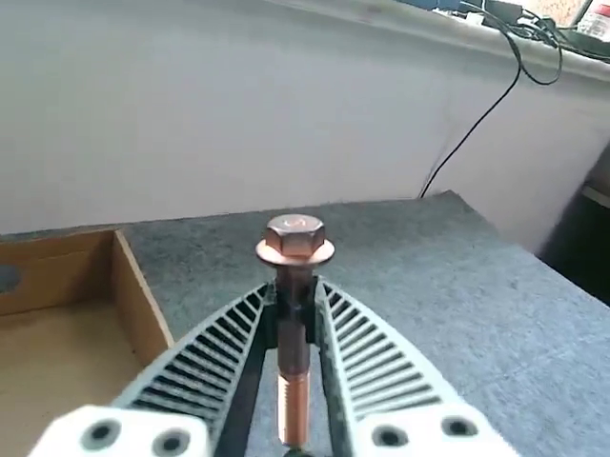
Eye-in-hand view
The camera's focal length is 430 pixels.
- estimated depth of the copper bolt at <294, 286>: 0.12 metres
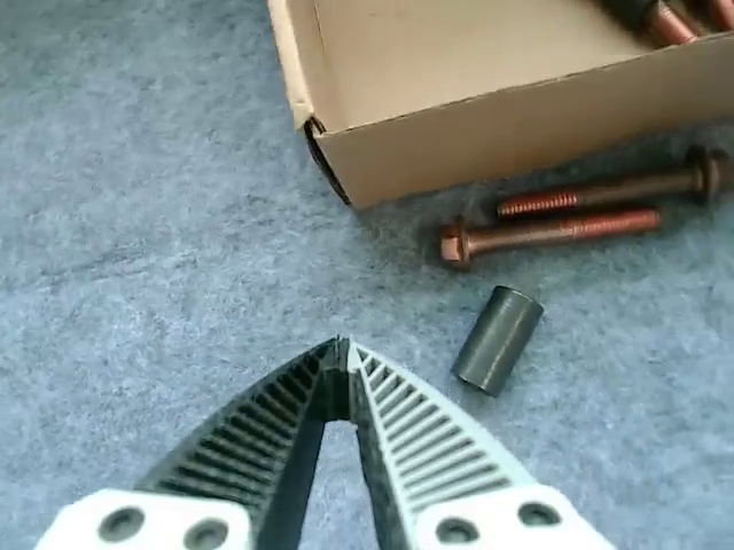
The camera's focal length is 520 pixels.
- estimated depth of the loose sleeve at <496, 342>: 0.16 metres
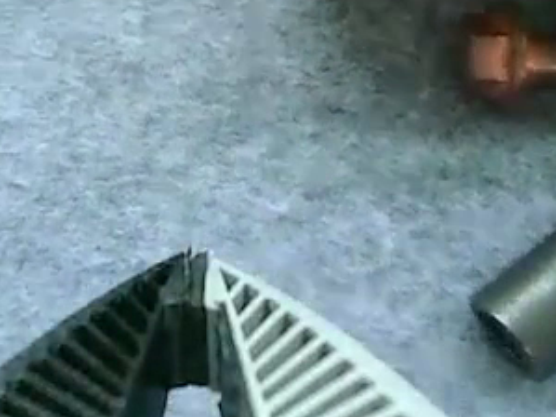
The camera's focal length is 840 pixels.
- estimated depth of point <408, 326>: 0.15 metres
